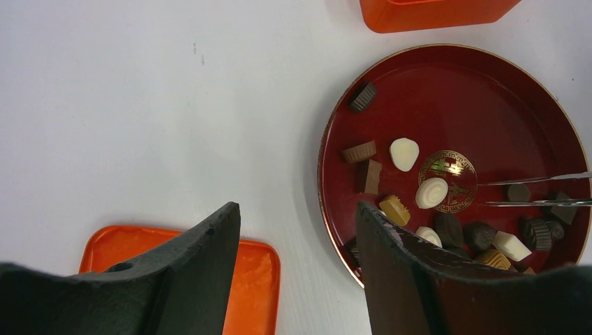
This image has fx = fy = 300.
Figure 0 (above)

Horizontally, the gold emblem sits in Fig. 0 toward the right.
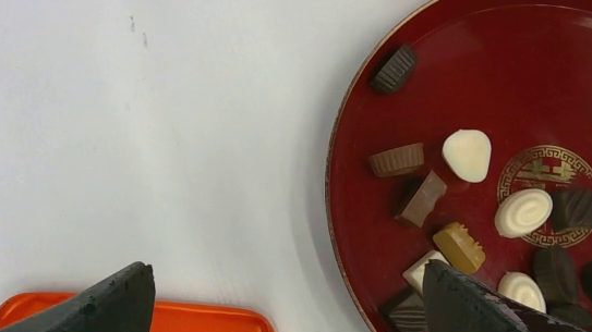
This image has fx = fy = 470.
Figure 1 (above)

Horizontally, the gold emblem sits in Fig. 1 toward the right.
